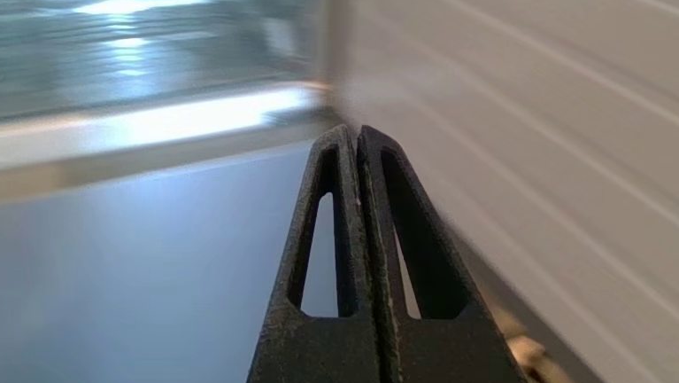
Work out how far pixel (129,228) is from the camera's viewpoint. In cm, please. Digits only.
68.8
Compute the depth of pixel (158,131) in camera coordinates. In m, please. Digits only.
0.705
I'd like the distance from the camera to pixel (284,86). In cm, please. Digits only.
75.8
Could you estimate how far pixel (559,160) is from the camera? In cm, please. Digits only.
40.7
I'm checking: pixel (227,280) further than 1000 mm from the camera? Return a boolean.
False
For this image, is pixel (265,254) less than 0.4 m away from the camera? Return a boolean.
False
